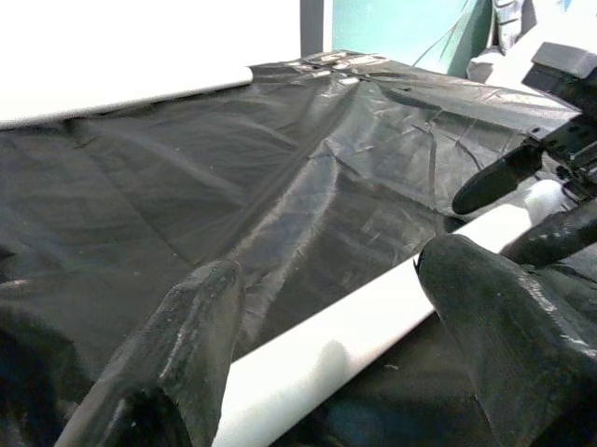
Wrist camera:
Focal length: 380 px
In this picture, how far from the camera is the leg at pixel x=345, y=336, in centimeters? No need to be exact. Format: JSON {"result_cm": 18}
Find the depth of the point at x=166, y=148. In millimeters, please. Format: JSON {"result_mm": 394}
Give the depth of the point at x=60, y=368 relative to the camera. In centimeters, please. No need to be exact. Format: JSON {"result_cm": 19}
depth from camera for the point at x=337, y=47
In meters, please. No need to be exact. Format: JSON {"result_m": 0.90}
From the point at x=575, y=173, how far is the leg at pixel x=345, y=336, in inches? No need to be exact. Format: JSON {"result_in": 7}
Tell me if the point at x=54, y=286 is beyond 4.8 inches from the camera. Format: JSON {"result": true}
